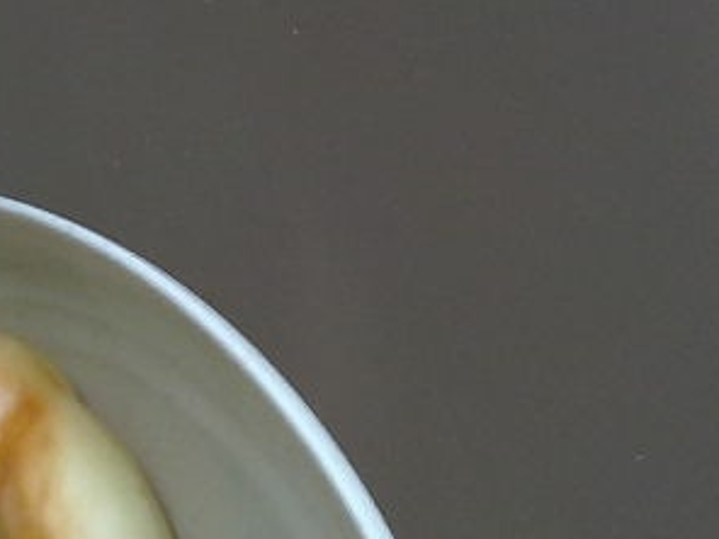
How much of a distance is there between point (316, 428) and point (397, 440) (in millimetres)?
176

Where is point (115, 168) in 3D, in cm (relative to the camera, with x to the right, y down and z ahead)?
(-7.6, -3.1, 34.6)

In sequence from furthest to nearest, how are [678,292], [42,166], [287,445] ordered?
[42,166], [678,292], [287,445]

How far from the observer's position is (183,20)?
334 millimetres

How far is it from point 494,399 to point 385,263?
0.163ft

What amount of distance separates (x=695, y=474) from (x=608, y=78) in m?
0.11

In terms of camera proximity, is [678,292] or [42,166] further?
[42,166]

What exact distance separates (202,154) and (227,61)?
0.03m

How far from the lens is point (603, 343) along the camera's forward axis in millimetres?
312

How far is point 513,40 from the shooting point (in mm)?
309

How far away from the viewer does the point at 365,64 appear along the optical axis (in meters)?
0.32

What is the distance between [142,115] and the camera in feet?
1.12

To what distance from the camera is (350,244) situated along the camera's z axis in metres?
0.33

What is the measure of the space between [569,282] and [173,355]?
0.17m

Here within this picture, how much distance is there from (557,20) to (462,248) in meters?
0.07

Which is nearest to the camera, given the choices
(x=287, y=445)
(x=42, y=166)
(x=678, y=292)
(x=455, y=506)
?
(x=287, y=445)

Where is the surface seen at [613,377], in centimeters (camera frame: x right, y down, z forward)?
(7.0, 3.0, 31.3)

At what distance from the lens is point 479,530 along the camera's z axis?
1.077 ft

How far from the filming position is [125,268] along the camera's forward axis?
0.544 feet

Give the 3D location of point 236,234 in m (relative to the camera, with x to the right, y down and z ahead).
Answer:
(-0.037, -0.011, 0.338)

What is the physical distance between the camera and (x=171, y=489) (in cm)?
16.4

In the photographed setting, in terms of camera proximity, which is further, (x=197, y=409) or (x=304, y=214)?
(x=304, y=214)

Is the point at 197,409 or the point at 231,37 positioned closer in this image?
the point at 197,409
